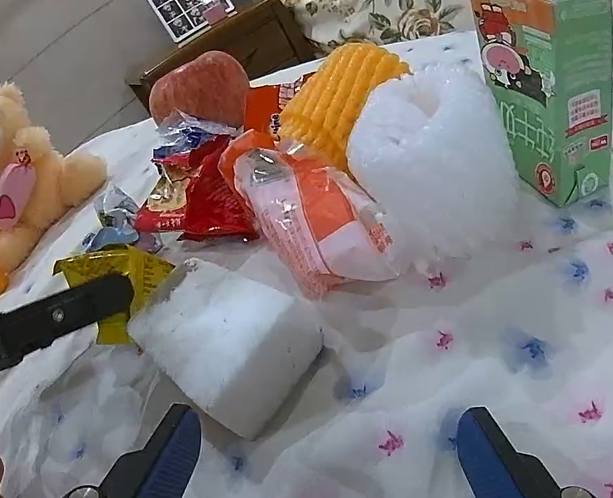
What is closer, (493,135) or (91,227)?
(493,135)

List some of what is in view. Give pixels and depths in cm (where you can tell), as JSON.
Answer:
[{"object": "white foam net", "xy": [429, 167]}, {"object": "teddy bear", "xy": [8, 167], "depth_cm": 41.4}, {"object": "white foam block", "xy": [232, 349], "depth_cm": 13.9}, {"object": "upright green carton", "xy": [555, 90], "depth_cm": 12.5}]

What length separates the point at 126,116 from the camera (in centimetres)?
150.7

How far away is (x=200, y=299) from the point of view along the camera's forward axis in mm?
167

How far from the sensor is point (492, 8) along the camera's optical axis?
0.132m

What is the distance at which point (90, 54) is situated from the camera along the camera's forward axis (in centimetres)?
134.5

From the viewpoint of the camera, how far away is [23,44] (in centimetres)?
119.1

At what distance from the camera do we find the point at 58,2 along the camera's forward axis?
3.932ft

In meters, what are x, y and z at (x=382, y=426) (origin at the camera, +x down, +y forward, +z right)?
(0.056, 0.126, 0.024)

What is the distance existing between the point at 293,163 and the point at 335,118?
0.035m

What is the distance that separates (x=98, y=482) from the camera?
0.526 feet

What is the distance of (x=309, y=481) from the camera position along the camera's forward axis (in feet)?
0.404

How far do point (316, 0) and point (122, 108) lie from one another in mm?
815

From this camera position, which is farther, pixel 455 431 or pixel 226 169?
pixel 226 169

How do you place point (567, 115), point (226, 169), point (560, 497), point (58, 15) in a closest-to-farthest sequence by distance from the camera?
point (560, 497) < point (567, 115) < point (226, 169) < point (58, 15)

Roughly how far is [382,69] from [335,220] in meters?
0.103

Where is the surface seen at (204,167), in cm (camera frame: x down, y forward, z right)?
(-4.4, 22.5, -5.5)

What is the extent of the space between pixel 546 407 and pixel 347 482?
2.53 inches
